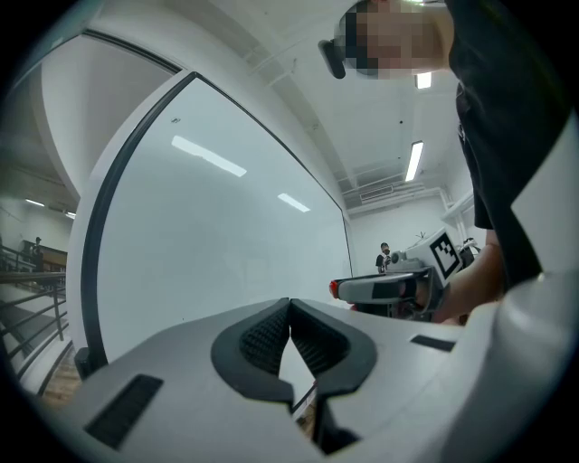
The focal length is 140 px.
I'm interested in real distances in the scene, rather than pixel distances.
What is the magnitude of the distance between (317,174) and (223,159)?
2080 mm

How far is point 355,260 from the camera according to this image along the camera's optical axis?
355.1cm

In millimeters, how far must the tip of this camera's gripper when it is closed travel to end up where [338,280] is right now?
89

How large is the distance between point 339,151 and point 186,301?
3.209m

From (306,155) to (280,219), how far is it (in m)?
1.808

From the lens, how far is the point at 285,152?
48.5cm

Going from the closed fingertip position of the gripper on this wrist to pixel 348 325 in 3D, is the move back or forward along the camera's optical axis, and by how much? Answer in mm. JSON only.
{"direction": "back", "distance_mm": 51}

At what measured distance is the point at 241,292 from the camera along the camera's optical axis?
0.227 m

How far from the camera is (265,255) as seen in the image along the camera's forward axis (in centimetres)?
29.8

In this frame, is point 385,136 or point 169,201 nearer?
point 169,201

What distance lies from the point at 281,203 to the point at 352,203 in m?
4.230

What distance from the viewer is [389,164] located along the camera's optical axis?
281.3 cm

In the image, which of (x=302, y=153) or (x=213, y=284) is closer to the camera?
(x=213, y=284)

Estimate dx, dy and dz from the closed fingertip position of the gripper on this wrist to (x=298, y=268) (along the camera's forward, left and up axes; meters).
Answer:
(0.287, -0.019, -0.055)

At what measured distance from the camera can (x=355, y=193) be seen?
12.650 feet

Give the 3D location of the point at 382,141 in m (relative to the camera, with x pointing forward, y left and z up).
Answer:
(2.206, -1.910, 1.872)

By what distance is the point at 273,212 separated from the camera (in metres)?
0.352

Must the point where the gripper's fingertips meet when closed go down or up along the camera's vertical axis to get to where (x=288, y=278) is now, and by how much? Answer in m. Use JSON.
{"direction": "down", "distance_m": 0.069}

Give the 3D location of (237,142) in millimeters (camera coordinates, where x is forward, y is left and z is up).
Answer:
(289, 129, 220)

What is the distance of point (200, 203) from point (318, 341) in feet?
0.785

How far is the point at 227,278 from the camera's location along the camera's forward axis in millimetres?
213

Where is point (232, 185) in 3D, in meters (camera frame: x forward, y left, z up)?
(0.260, 0.118, 0.094)

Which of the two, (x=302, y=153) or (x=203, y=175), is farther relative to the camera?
(x=302, y=153)

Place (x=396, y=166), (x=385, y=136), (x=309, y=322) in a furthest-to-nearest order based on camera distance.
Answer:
(x=396, y=166) → (x=385, y=136) → (x=309, y=322)

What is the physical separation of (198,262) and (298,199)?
38.5cm

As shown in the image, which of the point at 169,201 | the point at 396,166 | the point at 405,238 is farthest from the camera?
the point at 405,238

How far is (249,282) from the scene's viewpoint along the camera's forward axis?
0.247 m
